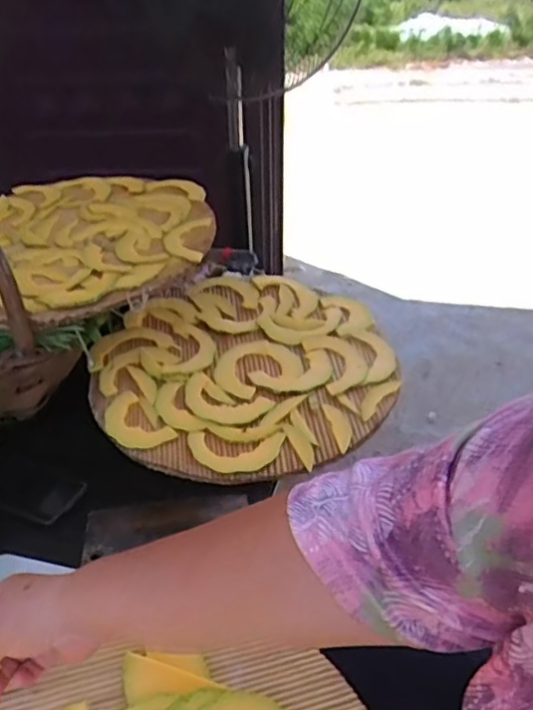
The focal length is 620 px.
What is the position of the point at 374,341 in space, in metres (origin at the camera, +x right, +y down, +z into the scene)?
(0.155, -0.016, 0.933)

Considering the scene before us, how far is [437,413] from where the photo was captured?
154.0 centimetres

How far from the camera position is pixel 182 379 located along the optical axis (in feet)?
2.884

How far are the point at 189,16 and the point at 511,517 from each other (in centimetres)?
117.8

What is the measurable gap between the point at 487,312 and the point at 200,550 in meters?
1.669

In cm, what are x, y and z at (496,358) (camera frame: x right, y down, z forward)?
(61.3, 2.1, 173.1)

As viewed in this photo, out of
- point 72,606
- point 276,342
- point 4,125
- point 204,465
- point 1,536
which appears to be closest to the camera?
point 72,606

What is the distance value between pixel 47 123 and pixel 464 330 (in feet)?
4.517

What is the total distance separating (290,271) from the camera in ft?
7.429

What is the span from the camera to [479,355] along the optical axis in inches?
68.80

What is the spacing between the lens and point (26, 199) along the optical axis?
3.479 ft

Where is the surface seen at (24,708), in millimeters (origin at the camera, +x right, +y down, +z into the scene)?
(-188, 276, 439)

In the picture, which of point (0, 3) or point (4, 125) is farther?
point (4, 125)

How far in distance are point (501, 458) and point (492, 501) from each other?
0.73 inches

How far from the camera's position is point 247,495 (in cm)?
72.2

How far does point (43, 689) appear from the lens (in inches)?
17.79

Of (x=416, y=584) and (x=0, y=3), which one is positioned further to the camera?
(x=0, y=3)

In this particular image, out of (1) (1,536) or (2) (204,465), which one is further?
(2) (204,465)

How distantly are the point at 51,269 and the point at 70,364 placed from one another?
0.437 ft

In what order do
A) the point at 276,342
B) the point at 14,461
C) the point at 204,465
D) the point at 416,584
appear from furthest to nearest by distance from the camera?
the point at 276,342 → the point at 14,461 → the point at 204,465 → the point at 416,584

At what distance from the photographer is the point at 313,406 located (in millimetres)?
833

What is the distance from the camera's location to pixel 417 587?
0.307 metres

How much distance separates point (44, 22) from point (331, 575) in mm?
1807
